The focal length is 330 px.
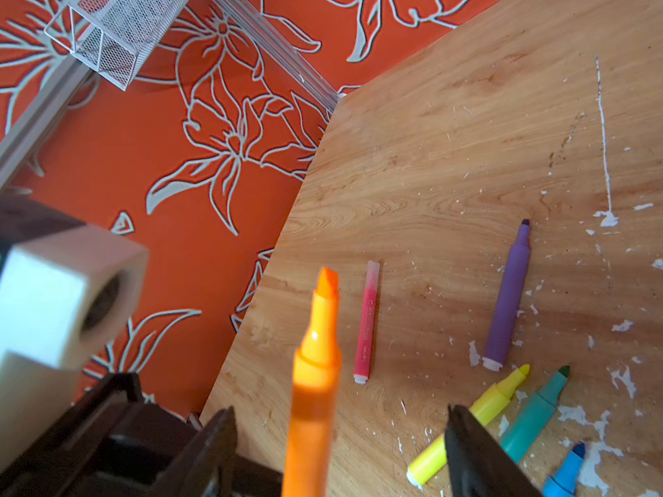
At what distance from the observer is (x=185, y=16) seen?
0.65 m

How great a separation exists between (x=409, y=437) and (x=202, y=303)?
494mm

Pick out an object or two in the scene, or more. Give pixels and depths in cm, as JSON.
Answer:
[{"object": "pink pen", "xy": [367, 322], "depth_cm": 37.1}]

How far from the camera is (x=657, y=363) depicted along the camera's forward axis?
186 mm

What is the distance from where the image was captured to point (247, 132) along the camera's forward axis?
715 mm

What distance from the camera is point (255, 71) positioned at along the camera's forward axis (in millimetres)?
730

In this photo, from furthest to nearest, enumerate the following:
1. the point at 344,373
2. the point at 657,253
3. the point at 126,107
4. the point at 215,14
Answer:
the point at 215,14 > the point at 126,107 > the point at 344,373 > the point at 657,253

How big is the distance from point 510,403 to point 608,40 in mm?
331

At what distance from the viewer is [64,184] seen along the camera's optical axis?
533 millimetres

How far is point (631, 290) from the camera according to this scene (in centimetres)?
20.9

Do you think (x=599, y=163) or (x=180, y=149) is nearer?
(x=599, y=163)

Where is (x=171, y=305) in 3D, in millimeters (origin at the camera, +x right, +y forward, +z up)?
(-298, 621, -98)

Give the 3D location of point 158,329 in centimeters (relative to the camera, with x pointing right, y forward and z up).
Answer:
(-31.4, 60.8, -13.6)

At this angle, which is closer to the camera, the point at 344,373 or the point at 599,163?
the point at 599,163

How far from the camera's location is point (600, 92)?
0.936 feet

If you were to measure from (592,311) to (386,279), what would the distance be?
0.21m

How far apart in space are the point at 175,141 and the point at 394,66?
45.3 centimetres

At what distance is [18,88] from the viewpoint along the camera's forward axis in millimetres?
504
